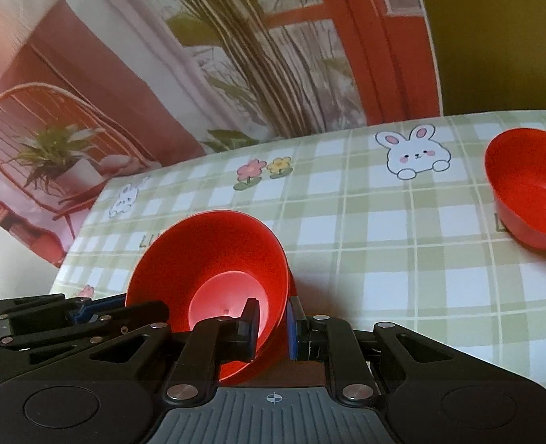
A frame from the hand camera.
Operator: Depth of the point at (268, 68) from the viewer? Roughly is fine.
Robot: Roughly 361 millimeters.
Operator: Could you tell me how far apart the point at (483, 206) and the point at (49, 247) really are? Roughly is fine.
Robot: Roughly 1153 millimeters.
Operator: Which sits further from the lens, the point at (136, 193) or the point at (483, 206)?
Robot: The point at (136, 193).
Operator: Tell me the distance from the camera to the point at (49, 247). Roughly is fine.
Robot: Roughly 834 millimeters.
